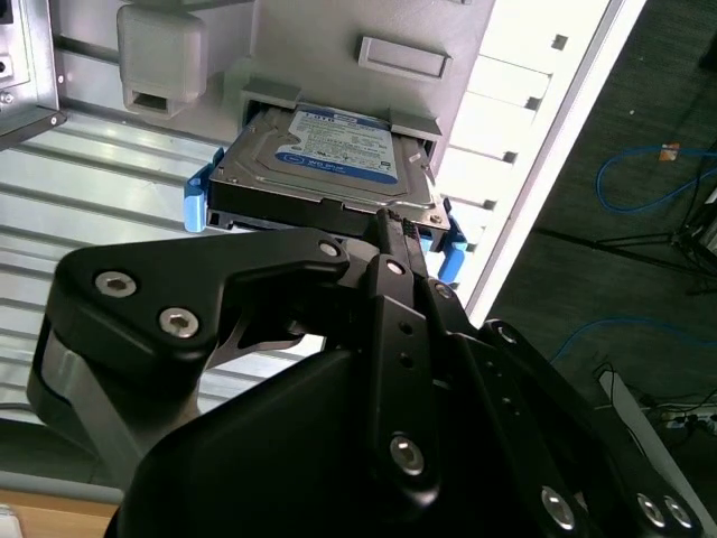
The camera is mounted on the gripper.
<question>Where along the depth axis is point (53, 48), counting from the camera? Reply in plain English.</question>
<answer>Maybe 28.4cm.</answer>
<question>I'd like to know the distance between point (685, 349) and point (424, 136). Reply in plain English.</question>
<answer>Best guess: 167.1cm.</answer>
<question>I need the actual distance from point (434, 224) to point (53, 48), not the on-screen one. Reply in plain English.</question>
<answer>27.8cm</answer>
